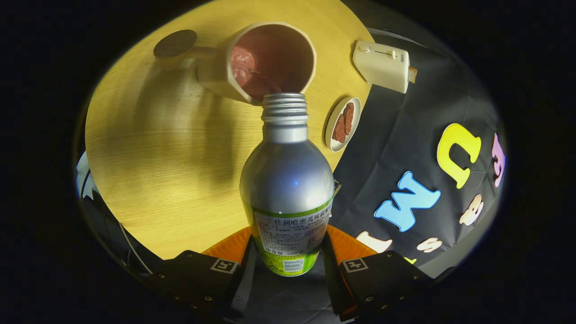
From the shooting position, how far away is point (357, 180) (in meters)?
0.706

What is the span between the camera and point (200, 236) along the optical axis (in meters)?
0.283

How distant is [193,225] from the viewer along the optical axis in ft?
0.833

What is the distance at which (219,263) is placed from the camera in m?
0.066

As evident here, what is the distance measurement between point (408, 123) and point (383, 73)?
396 millimetres

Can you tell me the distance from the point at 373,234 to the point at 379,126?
2.245ft

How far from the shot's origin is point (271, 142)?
0.277 feet

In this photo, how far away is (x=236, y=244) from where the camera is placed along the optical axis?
10.2 cm

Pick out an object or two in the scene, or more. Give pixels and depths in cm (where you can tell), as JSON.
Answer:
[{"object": "round dark coaster", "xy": [174, 43]}, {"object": "wooden table", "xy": [148, 171]}, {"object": "cup", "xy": [270, 60]}, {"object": "pale box-shaped appliance", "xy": [382, 66]}, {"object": "bottle", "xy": [288, 180], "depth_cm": 7.7}, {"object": "small dish", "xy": [344, 124], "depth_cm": 43.4}]

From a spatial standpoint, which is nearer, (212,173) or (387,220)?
(212,173)

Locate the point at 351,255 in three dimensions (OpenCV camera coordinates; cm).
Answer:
(4.4, 7.3, 8.2)

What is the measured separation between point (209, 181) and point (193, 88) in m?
0.181

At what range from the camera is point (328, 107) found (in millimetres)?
358

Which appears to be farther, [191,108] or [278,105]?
[191,108]

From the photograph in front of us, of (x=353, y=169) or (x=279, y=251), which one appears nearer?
(x=279, y=251)

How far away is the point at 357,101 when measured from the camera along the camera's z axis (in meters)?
0.411

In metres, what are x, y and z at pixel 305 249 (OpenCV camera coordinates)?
(0.011, 0.073, 0.099)

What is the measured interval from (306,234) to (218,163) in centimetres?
20.6
